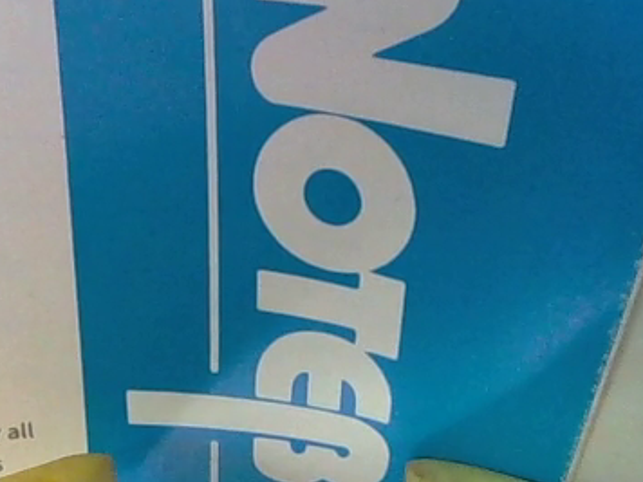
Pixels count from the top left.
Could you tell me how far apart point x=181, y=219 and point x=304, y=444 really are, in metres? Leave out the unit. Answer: 0.035
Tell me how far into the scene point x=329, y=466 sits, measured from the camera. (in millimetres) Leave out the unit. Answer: 95
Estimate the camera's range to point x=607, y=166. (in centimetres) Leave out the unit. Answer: 6.7
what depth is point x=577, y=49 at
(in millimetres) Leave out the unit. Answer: 63
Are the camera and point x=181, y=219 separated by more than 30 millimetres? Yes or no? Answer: yes
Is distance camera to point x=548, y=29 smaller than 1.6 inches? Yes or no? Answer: no
